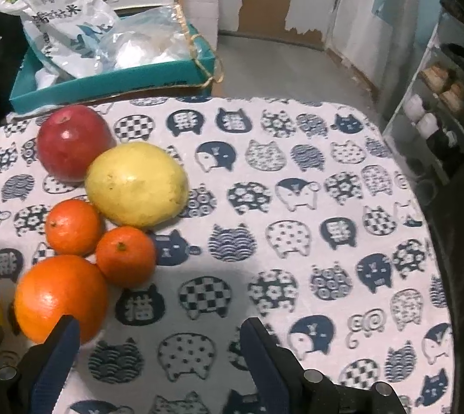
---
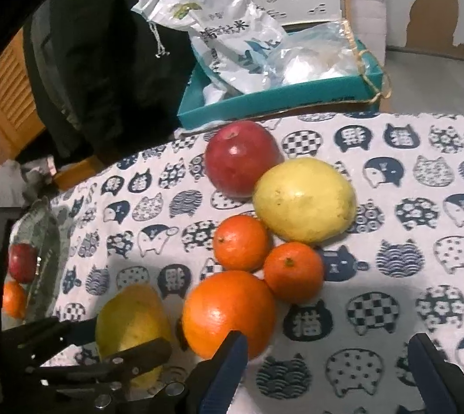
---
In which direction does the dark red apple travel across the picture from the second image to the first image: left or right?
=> Left.
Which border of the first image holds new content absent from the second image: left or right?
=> Right.
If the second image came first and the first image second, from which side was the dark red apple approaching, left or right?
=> Right.
